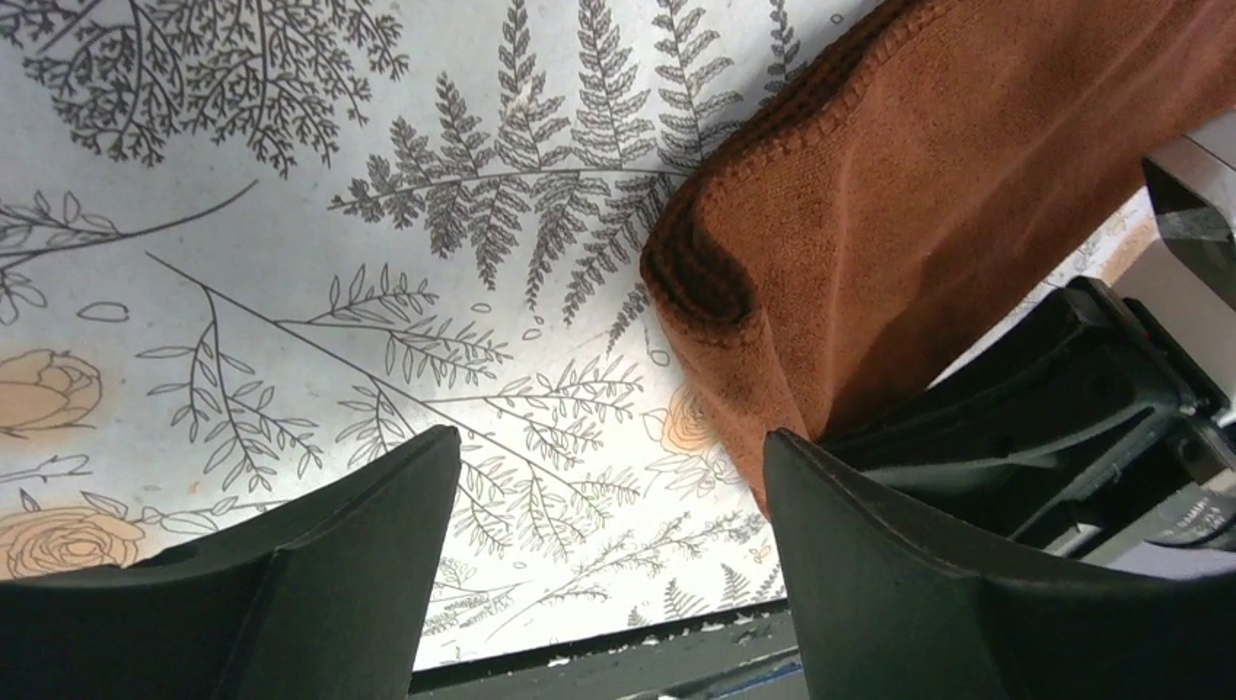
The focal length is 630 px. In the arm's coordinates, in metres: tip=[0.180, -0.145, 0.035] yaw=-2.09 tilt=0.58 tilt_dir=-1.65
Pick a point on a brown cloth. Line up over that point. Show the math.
Brown cloth: at (878, 218)
Going straight down, the gripper lands at: (549, 366)
Gap right in the picture: about 0.109 m
Gap up in the picture: about 0.023 m
Picture right, in the arm's axes = (cos(yaw), sin(yaw)) = (cos(-2.09), sin(-2.09)) = (-0.496, -0.868)
Picture up, in the arm's axes = (-sin(yaw), cos(yaw)) = (0.868, -0.496)
Move = gap right * picture right + gap up * picture up = 0.109 * (-0.496, -0.868) + 0.023 * (0.868, -0.496) = (-0.034, -0.106) m
New position = tip + move = (0.180, -0.145) + (-0.034, -0.106) = (0.146, -0.251) m
Distance to move = sqrt((-0.034)^2 + (-0.106)^2) = 0.111 m
Lined up already (within 0.02 m)? 0.111 >= 0.02, so no
